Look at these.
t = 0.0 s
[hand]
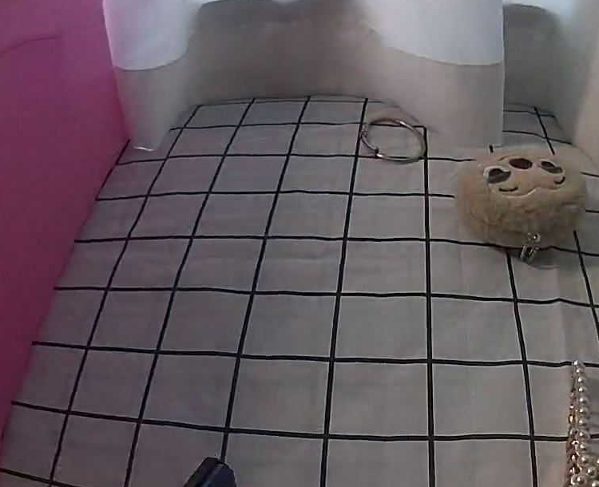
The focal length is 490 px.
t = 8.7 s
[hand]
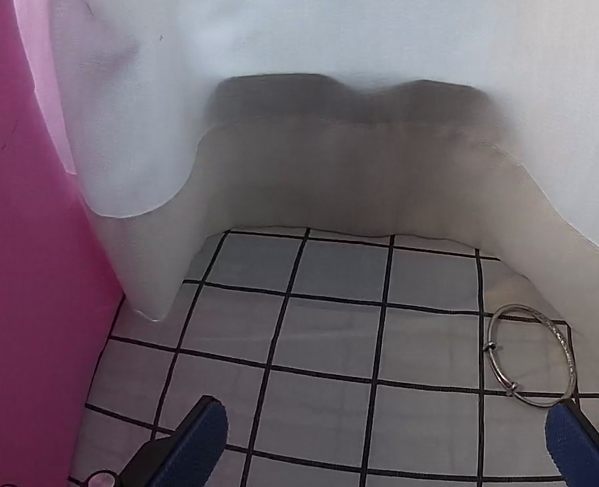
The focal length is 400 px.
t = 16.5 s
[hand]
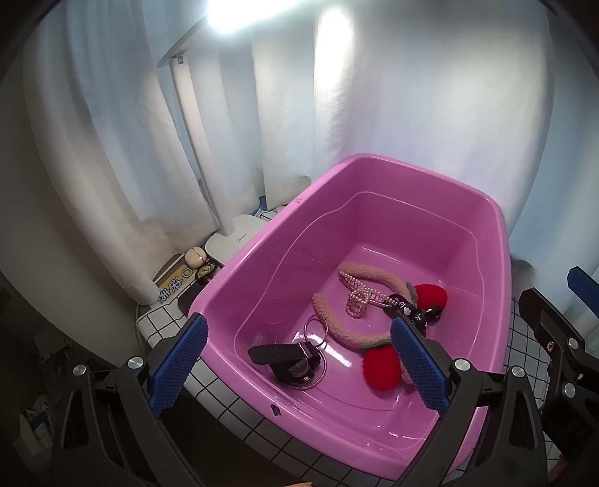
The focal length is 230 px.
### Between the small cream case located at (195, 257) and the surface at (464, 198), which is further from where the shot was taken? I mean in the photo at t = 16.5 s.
The small cream case located at (195, 257)

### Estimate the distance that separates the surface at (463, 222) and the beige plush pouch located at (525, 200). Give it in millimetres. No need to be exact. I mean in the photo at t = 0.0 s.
Approximately 40 mm

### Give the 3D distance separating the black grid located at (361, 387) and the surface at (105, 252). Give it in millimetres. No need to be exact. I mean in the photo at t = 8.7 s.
Approximately 142 mm

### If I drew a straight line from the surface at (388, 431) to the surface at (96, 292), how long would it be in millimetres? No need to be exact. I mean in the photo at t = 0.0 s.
Approximately 193 mm

